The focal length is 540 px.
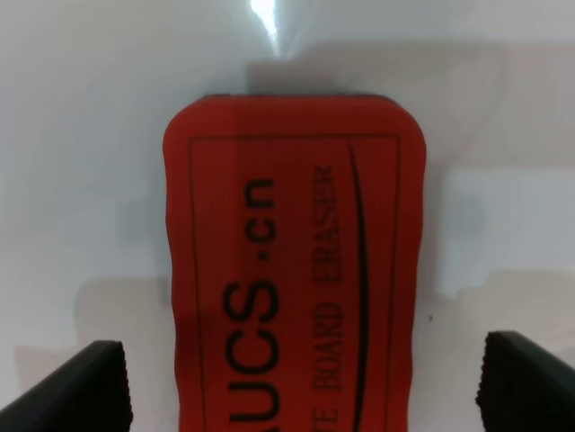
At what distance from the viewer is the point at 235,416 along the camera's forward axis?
0.123 meters

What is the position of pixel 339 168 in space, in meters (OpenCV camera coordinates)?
(0.009, -0.010, 0.110)

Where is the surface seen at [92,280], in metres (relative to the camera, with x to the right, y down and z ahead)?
(-0.049, 0.015, 0.136)

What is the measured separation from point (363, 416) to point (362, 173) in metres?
0.055

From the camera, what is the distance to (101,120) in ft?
0.415

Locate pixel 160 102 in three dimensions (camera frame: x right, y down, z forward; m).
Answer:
(-0.030, -0.027, 0.126)

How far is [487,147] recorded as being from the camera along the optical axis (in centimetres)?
13.1

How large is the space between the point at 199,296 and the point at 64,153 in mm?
47

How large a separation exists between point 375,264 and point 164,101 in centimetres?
6.1

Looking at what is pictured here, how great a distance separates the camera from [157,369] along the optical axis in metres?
0.143

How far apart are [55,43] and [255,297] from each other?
0.071 metres

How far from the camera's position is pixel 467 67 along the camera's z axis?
4.96 inches

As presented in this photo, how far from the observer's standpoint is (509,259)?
13.8cm

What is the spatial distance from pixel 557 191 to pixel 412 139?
0.047 m

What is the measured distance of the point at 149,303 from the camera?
138mm

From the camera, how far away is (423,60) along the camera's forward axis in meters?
0.125

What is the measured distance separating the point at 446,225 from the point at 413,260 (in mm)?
24

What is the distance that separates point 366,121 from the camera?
0.108 meters
